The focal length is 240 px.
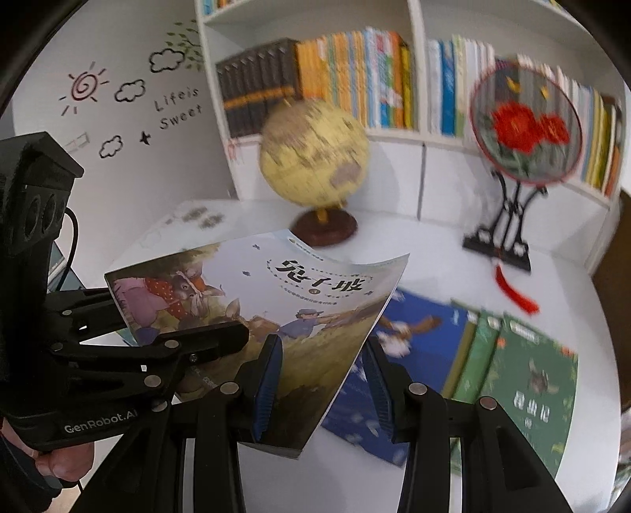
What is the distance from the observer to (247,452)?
8.18 inches

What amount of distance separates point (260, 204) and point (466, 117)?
1.807 ft

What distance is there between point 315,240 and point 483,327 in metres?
0.325

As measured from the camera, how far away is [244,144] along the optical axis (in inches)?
20.98

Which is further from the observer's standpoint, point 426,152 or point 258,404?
point 426,152

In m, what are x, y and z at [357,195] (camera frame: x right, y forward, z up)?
(0.087, 0.522, 0.191)

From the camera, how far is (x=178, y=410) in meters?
0.065

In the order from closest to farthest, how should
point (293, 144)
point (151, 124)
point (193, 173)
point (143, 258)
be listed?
point (293, 144)
point (143, 258)
point (151, 124)
point (193, 173)

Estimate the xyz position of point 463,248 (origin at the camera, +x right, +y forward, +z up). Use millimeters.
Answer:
(280, 406, 61)

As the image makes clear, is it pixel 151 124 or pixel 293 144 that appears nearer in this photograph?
pixel 293 144

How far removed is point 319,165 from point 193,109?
1.820 meters

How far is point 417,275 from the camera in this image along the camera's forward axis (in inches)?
14.74

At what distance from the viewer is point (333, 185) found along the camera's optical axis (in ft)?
1.129

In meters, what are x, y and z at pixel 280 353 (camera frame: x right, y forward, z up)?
(-0.018, 0.111, -0.035)

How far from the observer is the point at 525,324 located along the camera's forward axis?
0.834ft

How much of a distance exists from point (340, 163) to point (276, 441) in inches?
13.24

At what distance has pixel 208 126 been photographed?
1.540m

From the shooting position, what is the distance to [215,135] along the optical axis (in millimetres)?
1642

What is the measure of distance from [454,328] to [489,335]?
55 millimetres

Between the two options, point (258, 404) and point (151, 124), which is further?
point (151, 124)

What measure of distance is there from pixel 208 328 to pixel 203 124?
204.8 centimetres

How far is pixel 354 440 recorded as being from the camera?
20.9 centimetres

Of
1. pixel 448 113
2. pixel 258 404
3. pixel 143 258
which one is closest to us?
pixel 258 404
